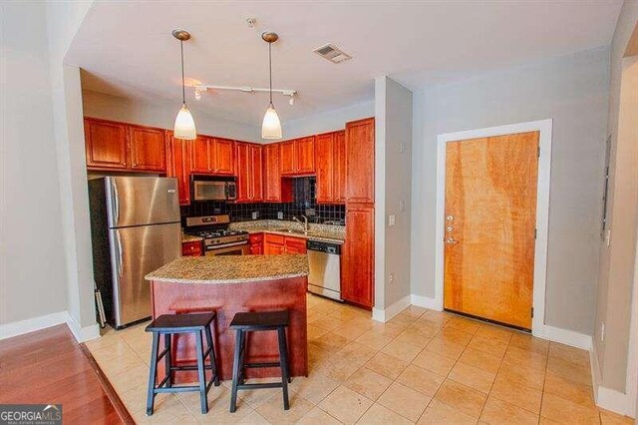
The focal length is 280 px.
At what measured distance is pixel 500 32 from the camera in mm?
2268

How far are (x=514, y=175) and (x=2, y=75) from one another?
539 cm

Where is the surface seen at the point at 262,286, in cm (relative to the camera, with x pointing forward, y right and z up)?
(222, -44, -58)

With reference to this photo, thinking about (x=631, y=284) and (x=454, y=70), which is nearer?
(x=631, y=284)

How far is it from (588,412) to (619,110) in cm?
203

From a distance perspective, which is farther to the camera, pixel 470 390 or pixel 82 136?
pixel 82 136

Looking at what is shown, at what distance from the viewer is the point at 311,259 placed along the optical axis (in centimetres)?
411

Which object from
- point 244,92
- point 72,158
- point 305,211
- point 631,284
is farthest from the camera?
point 305,211

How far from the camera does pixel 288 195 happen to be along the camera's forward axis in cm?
507

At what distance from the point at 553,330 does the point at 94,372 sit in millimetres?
4238

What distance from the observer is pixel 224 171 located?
452cm

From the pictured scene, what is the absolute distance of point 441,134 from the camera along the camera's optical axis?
3.42m

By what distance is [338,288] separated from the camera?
3836mm

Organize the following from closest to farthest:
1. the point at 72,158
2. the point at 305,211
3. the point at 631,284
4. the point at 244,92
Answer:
1. the point at 631,284
2. the point at 72,158
3. the point at 244,92
4. the point at 305,211

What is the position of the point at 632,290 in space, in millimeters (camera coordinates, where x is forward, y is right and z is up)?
(1823, 2009, -501)

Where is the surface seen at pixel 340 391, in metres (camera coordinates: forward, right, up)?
(2.14, 0.16, -1.35)

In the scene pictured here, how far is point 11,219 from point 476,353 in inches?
192

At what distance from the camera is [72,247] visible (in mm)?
2949

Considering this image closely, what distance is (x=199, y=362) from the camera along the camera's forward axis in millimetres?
1921

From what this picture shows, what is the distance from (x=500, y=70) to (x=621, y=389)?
287 cm

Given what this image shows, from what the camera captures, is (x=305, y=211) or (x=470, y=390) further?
(x=305, y=211)

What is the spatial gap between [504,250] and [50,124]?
5191 mm

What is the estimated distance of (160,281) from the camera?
2.15m
